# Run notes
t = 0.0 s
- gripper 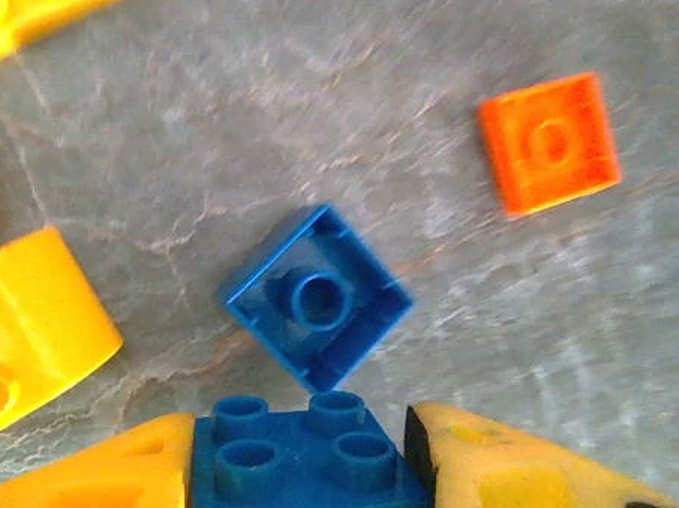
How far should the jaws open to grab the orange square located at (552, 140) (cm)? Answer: ~3.5 centimetres
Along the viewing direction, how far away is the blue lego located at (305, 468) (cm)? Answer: ~8.4 centimetres
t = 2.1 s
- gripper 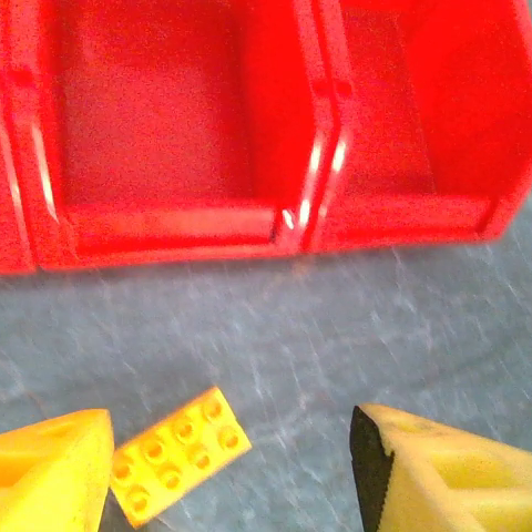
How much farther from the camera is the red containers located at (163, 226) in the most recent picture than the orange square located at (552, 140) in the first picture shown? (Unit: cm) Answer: 2.6 centimetres
